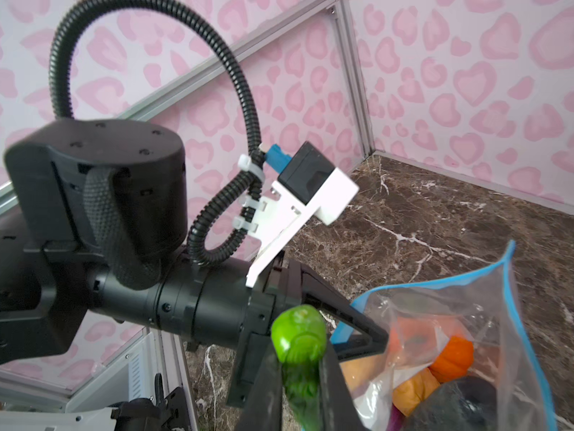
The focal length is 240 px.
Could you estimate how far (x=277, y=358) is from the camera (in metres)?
0.077

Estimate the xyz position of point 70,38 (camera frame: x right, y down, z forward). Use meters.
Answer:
(-0.098, -0.076, 0.115)

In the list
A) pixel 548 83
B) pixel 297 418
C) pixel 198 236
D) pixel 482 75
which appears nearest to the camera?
pixel 297 418

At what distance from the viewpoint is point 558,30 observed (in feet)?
1.046

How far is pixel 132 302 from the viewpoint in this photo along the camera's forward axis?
5.95 inches

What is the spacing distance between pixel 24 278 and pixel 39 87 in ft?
1.460

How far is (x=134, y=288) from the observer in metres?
0.139

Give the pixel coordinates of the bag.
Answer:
(492,299)

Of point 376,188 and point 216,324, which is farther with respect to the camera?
point 376,188

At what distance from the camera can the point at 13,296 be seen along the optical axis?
0.127 m

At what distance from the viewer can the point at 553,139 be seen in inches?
15.25

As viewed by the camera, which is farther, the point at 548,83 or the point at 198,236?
the point at 548,83

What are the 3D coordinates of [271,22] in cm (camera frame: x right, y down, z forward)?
(-3.1, -37.1, 49.8)

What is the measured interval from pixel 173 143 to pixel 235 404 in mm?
137

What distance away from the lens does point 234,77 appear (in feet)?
0.436

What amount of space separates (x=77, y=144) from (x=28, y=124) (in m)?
0.463

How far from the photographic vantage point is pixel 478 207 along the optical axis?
473 mm

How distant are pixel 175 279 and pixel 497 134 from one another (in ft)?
1.956
